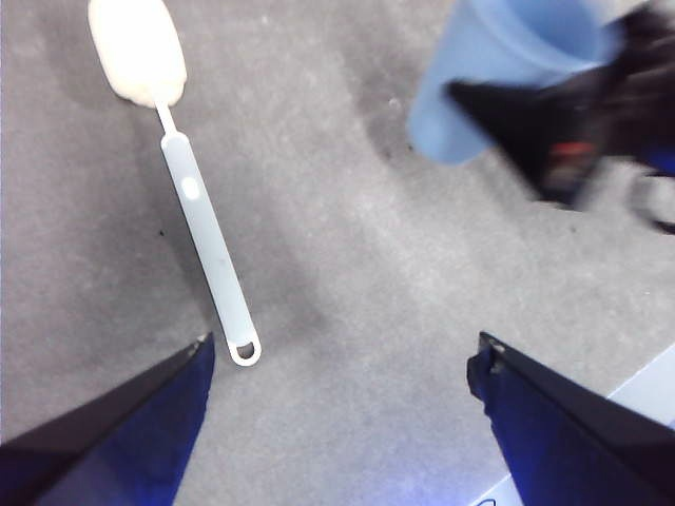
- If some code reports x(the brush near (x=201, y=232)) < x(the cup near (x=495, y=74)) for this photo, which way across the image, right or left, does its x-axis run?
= right
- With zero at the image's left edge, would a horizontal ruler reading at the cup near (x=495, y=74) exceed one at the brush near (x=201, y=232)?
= yes
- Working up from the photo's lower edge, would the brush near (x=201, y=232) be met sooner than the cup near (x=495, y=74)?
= yes
